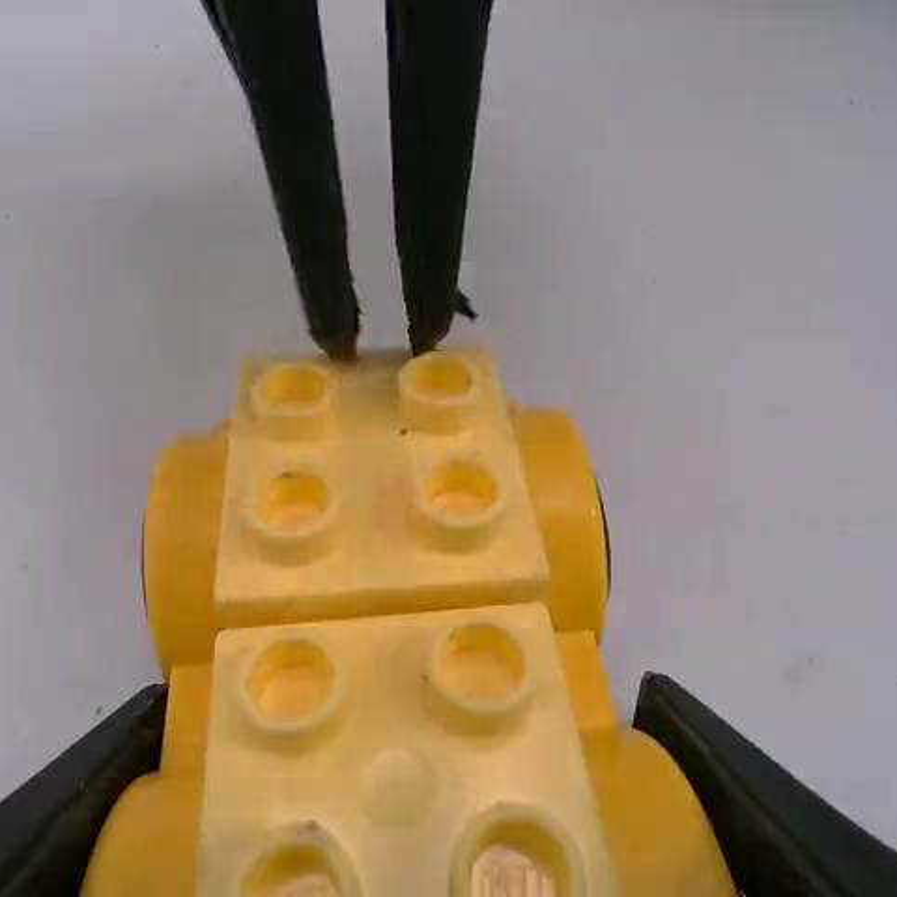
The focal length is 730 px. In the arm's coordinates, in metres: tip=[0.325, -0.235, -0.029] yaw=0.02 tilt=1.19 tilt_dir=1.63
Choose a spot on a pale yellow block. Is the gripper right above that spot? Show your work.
Pale yellow block: at (389, 748)
Going straight down, the gripper lands at: (406, 720)
Gap right in the image ≈ 0.001 m
Gap up in the image ≈ -0.014 m
Image right, in the arm's axes = (cos(yaw), sin(yaw)) = (cos(0.02), sin(0.02)) = (1.000, 0.020)
Image up, in the arm's axes = (-sin(yaw), cos(yaw)) = (-0.020, 1.000)
Move = gap right × image right + gap up × image up = 0.001 × (1.000, 0.020) + (-0.014) × (-0.020, 1.000) = (0.001, -0.014) m
Goal = tip + move = (0.325, -0.235) + (0.001, -0.014) = (0.326, -0.249) m
Length of the move = √(0.001² + (-0.014)²) = 0.014 m
Lined up (within 0.02 m)? 0.014 < 0.02, so yes
